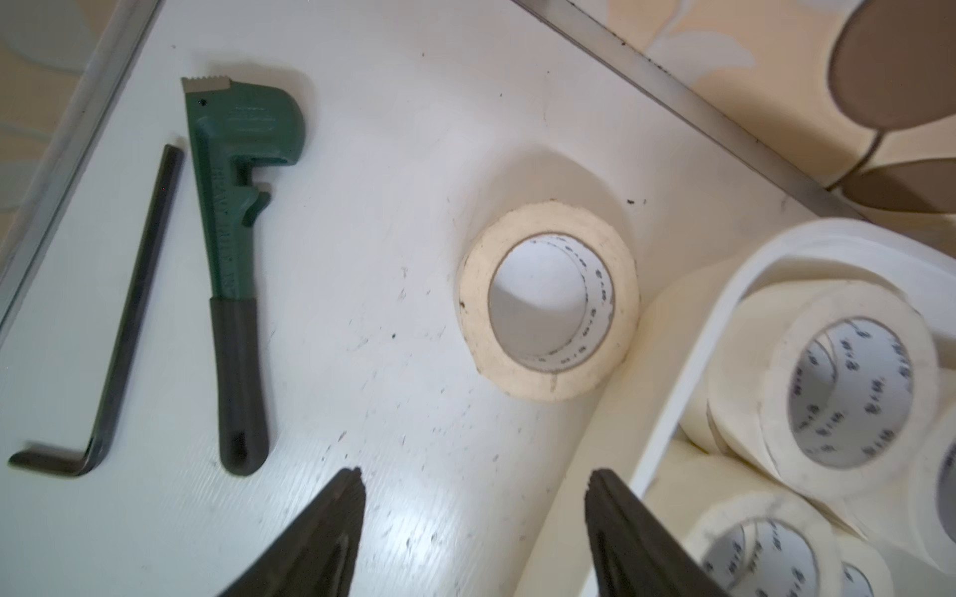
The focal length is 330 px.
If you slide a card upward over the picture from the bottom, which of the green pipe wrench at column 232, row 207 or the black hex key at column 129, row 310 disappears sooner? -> the black hex key
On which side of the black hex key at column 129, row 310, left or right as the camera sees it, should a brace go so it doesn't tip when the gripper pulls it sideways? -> right
